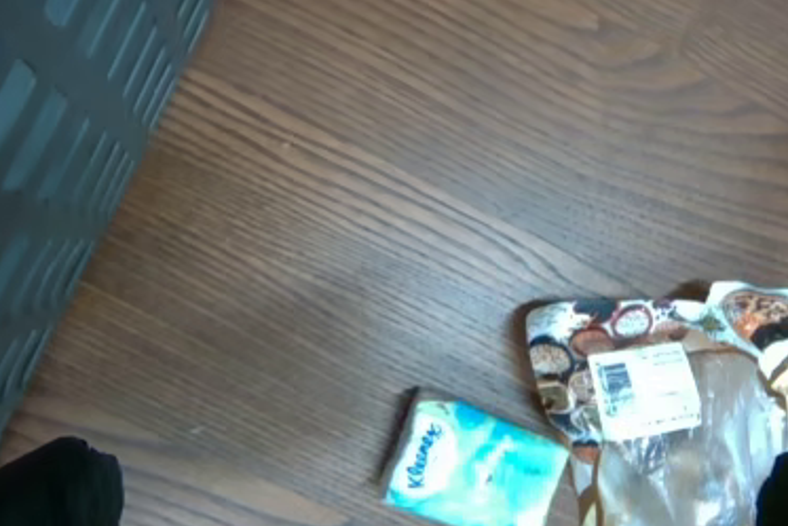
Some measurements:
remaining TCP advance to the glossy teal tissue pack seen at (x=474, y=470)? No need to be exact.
About 16 centimetres.
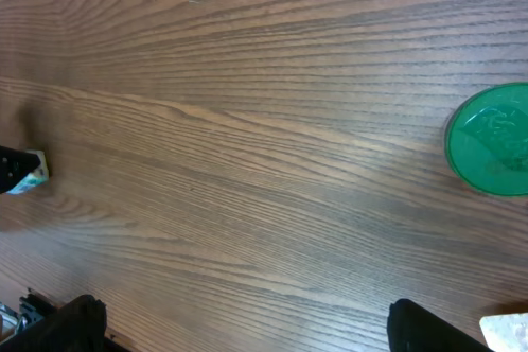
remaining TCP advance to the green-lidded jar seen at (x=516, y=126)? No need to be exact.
About 12 centimetres.
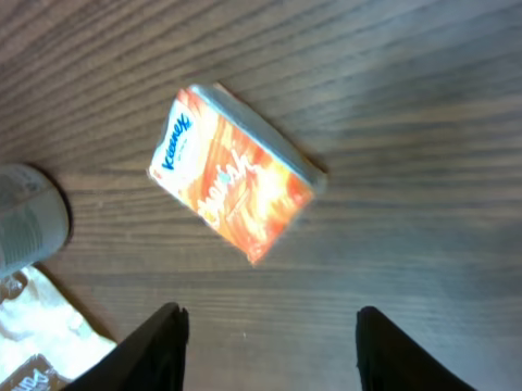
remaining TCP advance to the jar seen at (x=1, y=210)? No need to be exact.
About 10 centimetres.
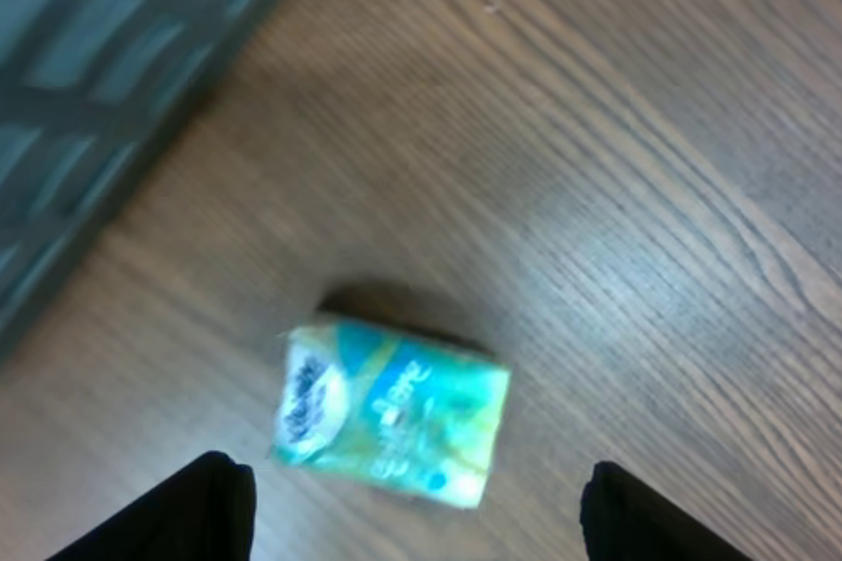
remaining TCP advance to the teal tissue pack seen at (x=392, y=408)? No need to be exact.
About 8 centimetres.
